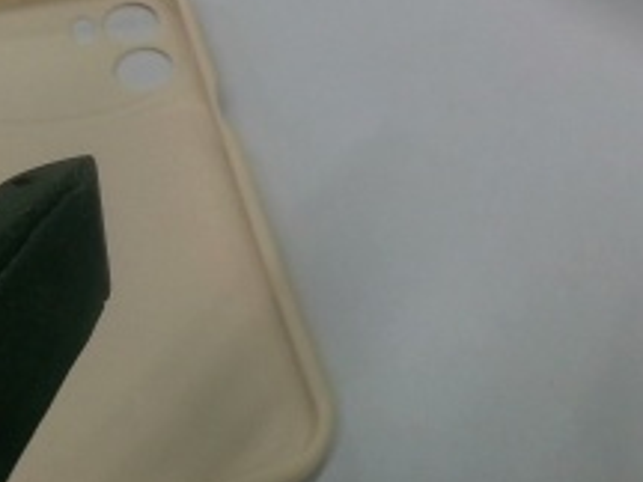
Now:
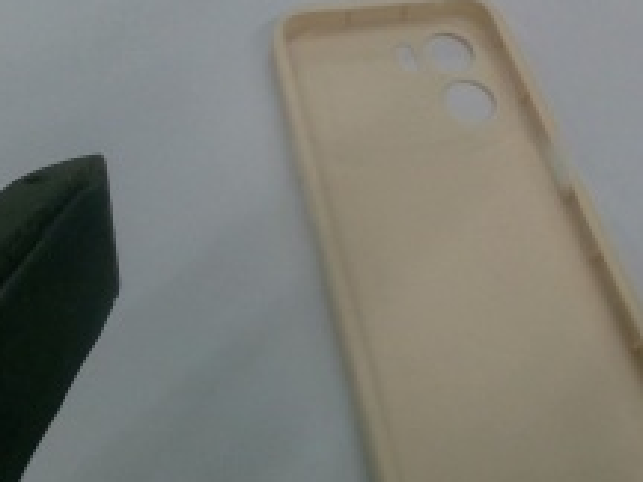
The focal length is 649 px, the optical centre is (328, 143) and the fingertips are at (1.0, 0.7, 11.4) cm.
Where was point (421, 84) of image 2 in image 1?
[94, 55]
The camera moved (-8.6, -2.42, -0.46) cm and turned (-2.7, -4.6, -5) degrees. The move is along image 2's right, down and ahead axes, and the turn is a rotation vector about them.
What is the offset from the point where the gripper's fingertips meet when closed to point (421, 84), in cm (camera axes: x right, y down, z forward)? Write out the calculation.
Match in image 1: (94, 55)
Lens distortion: small
With the camera's turn undone = (94, 55) rotated by (2.7, 4.6, 5) degrees = (159, 9)
Shift in x = 159 - 421 = -262 px
Pixels from centre = 159 - 328 = -169 px
Depth = (focal length * move right - pixels from centre * move ahead) / shift = (649 * (-8.6) - (-169) * (-0.46)) / (-262) = (-5581.4 - 77.74) / (-262) = -5659.14 / (-262) = 21.6 cm
Right of the camera = (x - centre x) * depth / focal length = (421 - 328) * 21.6 / 649 = 3.1 cm
Down from the camera = (y - centre y) * depth / focal length = (84 - 143) * 21.6 / 649 = -2.0 cm
From the fingertips = (right, down, depth) - fingertips = (3.1, -2.0, 21.6) - (1.0, 0.7, 11.4) = (2.1, -2.7, 10.2) cm
Would closing now pinch that exact spot? no
